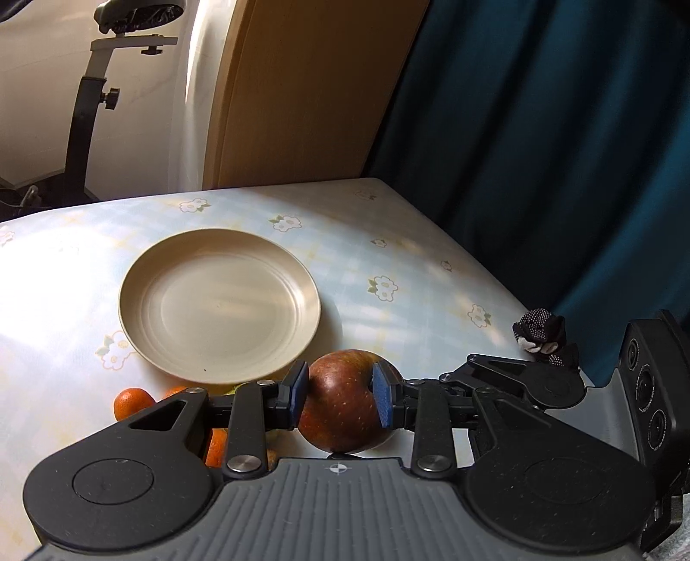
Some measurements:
Report the depth value at the point at x=567, y=471. Give it in millimetres. Just the number.
46
depth of the point at x=579, y=244
Give it in millimetres. Just the number.
429
Could you work out the distance between the point at x=567, y=471 and the point at x=267, y=21? Give it in millimetres. Just the number.
509
